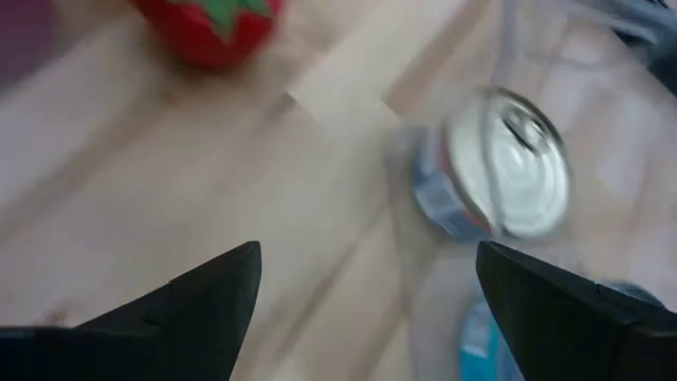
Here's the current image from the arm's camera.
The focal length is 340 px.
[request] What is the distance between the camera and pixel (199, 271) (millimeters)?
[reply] 81 millimeters
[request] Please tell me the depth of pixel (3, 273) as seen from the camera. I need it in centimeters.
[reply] 13.2 centimeters
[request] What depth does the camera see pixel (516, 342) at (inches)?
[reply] 3.5 inches
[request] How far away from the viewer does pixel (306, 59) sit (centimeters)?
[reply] 21.0 centimeters
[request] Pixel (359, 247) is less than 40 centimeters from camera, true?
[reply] Yep
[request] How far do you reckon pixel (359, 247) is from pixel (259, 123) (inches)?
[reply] 3.4 inches
